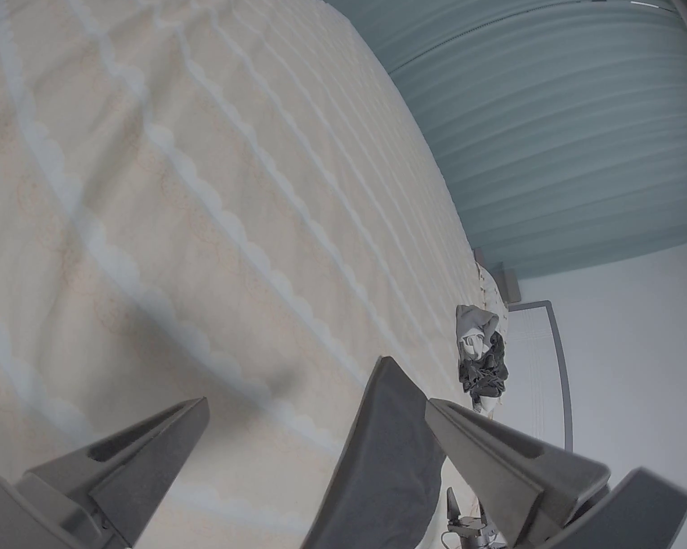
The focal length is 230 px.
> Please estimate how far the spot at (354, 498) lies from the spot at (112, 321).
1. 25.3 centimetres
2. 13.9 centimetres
1
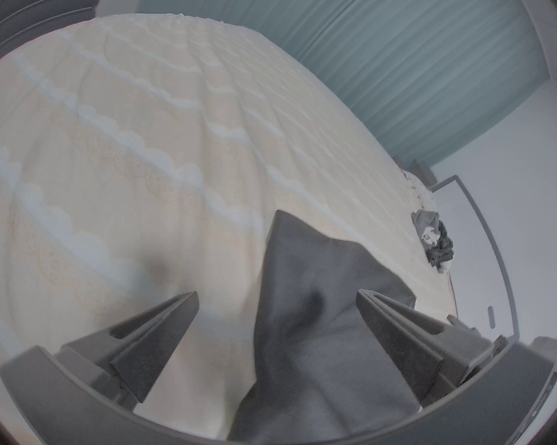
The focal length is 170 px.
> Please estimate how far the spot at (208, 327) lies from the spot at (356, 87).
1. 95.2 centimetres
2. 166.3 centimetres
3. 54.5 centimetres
2
